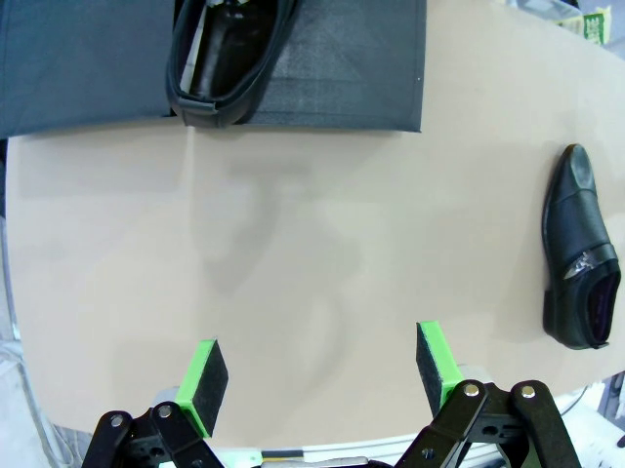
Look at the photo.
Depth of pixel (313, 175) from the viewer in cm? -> Depth: 36.5 cm.
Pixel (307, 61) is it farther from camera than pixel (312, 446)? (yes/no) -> no
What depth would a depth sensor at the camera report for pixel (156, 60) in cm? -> It's about 26.3 cm away.
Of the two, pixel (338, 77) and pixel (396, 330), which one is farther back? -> Pixel (396, 330).
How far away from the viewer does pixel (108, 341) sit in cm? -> I'd estimate 35.7 cm.
